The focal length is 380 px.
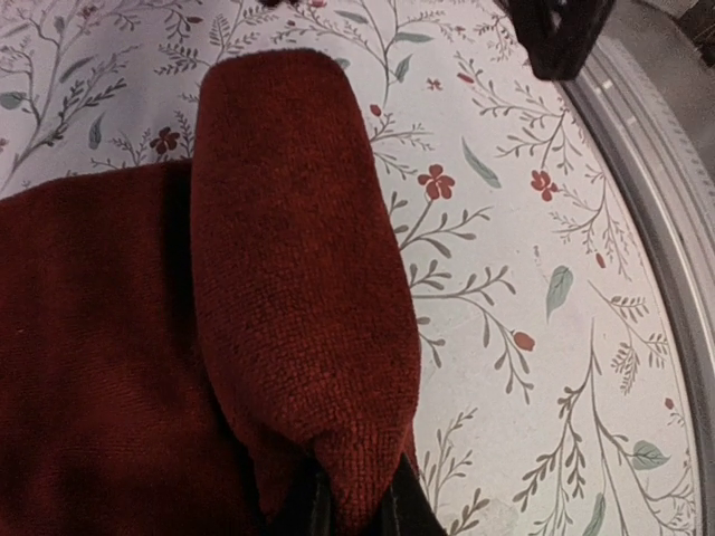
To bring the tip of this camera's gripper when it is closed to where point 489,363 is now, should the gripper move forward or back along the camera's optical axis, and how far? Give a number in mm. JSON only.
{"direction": "forward", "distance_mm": 42}

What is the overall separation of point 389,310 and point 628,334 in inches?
5.84

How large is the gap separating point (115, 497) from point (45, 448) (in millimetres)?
28

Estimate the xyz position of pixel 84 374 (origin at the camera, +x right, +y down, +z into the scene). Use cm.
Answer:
(-8.3, 3.4, 9.3)

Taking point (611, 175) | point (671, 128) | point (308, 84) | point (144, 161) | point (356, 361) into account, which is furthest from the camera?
point (671, 128)

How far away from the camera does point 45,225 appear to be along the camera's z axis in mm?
107

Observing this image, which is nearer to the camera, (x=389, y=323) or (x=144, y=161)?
(x=389, y=323)

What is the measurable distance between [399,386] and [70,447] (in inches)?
3.89

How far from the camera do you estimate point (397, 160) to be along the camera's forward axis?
0.17 meters

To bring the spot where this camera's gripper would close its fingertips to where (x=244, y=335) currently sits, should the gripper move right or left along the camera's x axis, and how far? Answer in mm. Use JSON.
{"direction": "left", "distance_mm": 24}

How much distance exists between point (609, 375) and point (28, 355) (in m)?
0.23

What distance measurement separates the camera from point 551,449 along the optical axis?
126 millimetres

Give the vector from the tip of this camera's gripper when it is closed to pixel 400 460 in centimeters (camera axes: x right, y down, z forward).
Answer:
(0.9, -1.1, -2.2)

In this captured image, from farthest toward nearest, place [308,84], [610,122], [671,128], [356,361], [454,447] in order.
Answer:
[671,128]
[610,122]
[454,447]
[308,84]
[356,361]

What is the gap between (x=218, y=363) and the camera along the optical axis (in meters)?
0.09

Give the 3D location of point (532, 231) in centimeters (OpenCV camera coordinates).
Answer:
(8.3, -1.4, 16.5)

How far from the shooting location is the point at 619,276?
0.544ft

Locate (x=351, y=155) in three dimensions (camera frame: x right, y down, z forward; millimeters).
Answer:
(-1, -28, 98)

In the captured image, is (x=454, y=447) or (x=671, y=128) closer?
(x=454, y=447)

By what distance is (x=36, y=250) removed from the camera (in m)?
0.10

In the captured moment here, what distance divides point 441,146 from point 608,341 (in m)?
0.12

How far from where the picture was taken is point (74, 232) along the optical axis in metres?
0.11

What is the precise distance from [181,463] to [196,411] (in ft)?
0.06

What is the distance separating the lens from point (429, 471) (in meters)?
0.12

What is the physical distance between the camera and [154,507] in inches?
3.28

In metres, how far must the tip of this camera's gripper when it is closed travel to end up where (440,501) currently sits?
0.05

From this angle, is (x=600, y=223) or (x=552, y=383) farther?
(x=600, y=223)
